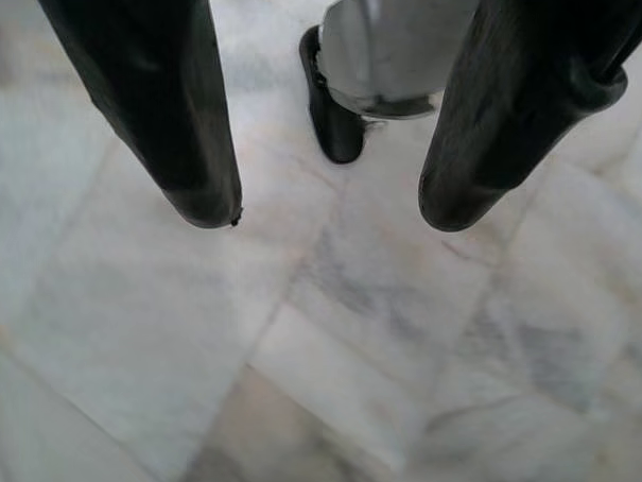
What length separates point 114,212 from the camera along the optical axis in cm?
59.4

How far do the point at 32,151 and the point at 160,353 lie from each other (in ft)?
1.09

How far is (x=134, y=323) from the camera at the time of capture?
60.6 centimetres

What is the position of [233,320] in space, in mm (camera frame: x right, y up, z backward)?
(-127, -117, -619)

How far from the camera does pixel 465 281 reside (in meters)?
0.65

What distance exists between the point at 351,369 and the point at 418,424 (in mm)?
144

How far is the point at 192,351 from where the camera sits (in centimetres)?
61.6

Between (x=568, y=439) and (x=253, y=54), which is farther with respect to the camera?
(x=568, y=439)

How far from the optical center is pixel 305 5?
0.60 meters

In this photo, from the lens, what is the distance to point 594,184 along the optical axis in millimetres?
658

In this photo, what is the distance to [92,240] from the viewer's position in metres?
0.59

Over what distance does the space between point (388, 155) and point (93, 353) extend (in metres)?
0.52

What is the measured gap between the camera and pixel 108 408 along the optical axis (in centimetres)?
61.2

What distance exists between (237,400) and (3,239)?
0.40 meters

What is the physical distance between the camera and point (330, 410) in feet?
2.10

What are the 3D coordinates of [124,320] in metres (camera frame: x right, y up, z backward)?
(-0.282, -0.114, -0.605)

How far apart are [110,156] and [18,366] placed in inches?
12.94

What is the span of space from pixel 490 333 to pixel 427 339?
0.10 m

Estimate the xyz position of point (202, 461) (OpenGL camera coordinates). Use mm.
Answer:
(-179, -332, -629)
